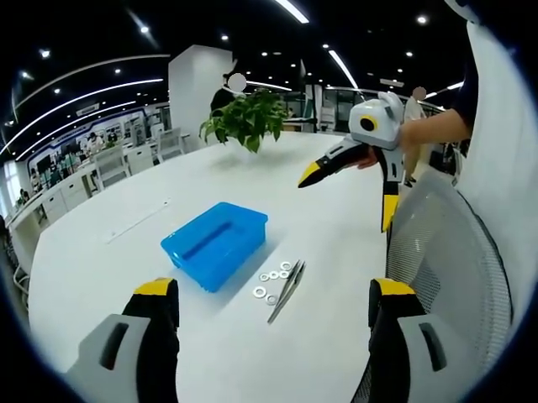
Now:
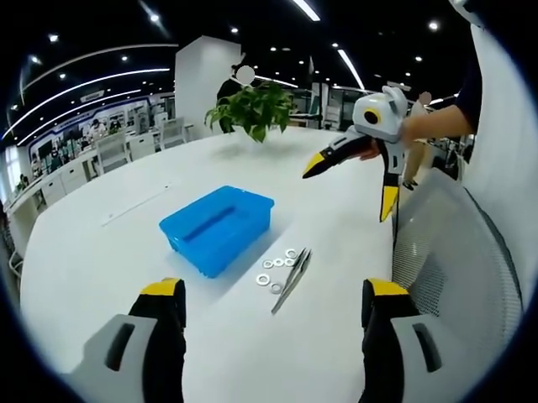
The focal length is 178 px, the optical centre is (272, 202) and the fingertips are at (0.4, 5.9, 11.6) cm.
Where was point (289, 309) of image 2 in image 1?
[286, 319]
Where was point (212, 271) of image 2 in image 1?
[212, 286]
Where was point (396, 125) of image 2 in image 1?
[393, 131]
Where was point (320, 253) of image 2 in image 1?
[316, 265]
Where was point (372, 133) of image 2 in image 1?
[369, 140]
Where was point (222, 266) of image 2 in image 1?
[221, 281]
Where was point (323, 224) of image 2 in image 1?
[318, 235]
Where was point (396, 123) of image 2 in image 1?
[393, 129]
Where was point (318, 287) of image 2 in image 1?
[312, 298]
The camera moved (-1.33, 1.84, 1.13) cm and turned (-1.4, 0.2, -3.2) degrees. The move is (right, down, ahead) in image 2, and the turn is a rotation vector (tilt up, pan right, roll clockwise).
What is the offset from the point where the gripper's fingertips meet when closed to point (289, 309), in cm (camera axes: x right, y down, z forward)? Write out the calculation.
Same point in image 1: (286, 319)
Lens distortion: too large to triangulate
Estimated depth ~ 18.5 cm
Right of the camera ~ 2.0 cm
Down from the camera ~ 12.9 cm
Offset = (right, down, depth) - fingertips = (2.0, 12.9, 18.5) - (0.4, 5.9, 11.6) = (1.6, 7.0, 6.9) cm
Between the fingers? no
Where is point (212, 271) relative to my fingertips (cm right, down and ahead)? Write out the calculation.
Same point in image 1: (212, 286)
Lens distortion: too large to triangulate
Estimated depth ~ 21.2 cm
Right of the camera ~ -8.0 cm
Down from the camera ~ 9.2 cm
Offset = (right, down, depth) - fingertips = (-8.0, 9.2, 21.2) - (0.4, 5.9, 11.6) = (-8.4, 3.3, 9.6) cm
Between the fingers? no
